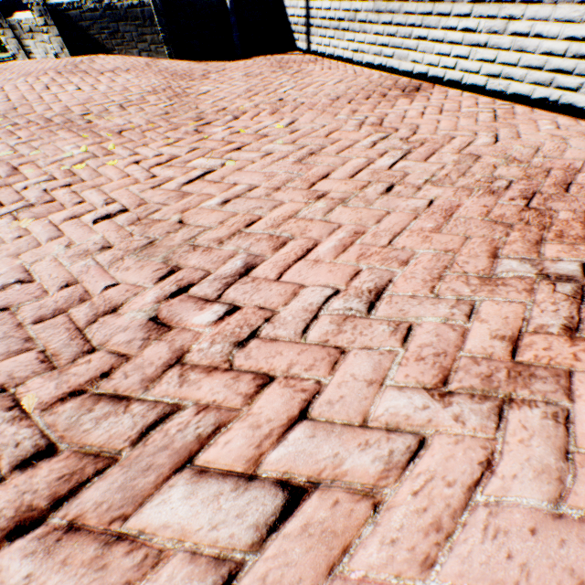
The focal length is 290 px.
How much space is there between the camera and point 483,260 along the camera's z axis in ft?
5.18

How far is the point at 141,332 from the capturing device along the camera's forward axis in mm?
1363

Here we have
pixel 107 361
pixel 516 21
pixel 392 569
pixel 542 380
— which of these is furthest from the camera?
pixel 516 21

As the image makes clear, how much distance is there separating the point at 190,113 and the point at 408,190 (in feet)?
9.27

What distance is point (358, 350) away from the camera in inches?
49.0

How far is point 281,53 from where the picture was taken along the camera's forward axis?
19.1ft

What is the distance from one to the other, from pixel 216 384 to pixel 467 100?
4.12 meters

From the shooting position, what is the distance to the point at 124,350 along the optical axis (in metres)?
1.30

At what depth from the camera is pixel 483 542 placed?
2.68ft

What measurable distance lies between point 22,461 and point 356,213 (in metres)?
1.97

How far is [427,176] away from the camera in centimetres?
221

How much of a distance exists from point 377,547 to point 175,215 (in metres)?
2.01

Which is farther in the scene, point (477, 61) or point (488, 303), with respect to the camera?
point (477, 61)

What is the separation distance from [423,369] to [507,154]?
2.25 metres

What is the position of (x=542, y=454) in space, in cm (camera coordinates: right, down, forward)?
(81, 53, 95)

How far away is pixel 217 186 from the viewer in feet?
7.39

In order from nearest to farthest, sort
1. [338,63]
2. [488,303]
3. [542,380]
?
[542,380], [488,303], [338,63]

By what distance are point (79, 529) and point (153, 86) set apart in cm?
520

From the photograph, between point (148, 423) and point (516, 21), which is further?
point (516, 21)

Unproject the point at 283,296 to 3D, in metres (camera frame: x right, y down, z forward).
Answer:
(-0.04, 0.02, 1.47)

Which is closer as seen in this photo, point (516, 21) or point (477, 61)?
point (516, 21)

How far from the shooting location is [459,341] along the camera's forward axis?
4.10ft

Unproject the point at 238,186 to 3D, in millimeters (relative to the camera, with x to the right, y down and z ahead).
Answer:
(-416, -808, 2238)
